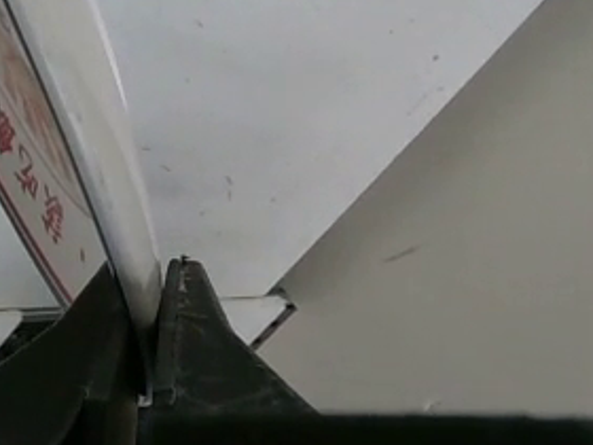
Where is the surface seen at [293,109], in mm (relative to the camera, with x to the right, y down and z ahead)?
(-4, -84, 614)

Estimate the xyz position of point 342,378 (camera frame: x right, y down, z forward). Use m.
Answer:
(0.045, 0.164, 0.906)

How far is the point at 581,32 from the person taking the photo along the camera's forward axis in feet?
2.643

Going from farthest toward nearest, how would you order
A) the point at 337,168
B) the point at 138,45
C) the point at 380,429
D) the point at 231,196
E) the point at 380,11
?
the point at 337,168 → the point at 231,196 → the point at 380,11 → the point at 138,45 → the point at 380,429

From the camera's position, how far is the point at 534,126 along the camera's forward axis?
822 mm

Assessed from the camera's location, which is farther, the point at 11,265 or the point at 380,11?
the point at 380,11

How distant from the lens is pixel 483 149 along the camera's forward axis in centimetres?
84.4

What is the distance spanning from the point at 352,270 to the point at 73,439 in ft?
2.755

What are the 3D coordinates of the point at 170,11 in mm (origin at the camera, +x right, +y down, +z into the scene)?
(-68, -114, 441)

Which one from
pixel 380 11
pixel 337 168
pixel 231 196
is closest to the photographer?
pixel 380 11

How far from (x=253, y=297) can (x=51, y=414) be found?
0.793 m

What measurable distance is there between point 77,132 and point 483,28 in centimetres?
65.6

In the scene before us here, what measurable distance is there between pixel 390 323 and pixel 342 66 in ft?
1.153

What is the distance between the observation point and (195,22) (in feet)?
1.514

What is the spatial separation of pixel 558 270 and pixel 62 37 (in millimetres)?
753

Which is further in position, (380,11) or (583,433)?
(380,11)

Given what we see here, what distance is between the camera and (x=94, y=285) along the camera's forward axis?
0.123m

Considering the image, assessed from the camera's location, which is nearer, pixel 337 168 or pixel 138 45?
pixel 138 45

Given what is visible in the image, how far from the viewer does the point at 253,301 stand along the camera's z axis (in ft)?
2.863

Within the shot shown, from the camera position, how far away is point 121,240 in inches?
4.41

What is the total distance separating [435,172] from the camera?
2.844 feet

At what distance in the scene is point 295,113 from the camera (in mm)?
617
